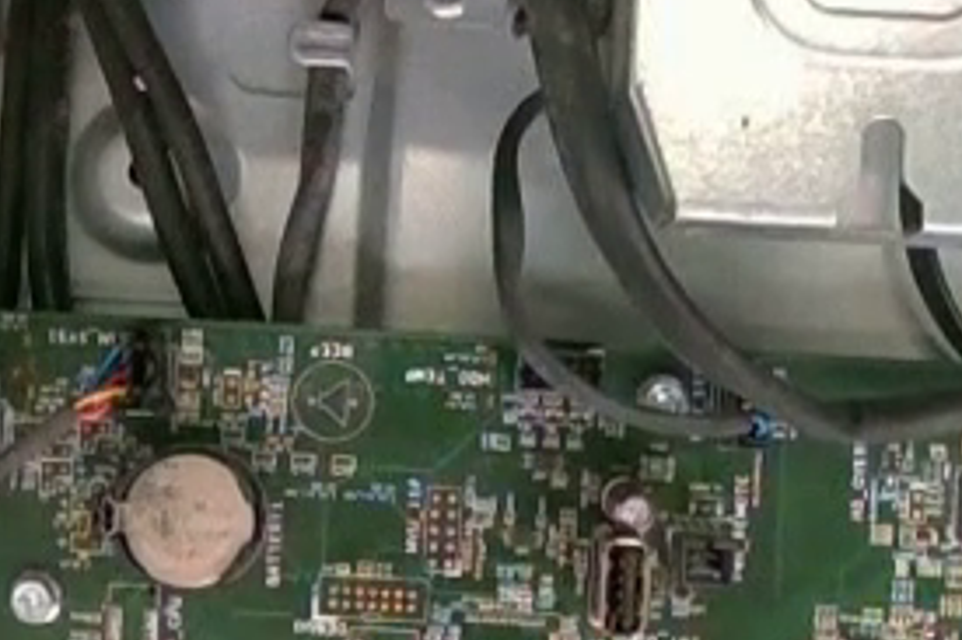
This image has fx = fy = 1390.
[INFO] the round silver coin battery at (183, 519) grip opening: 0.02m.
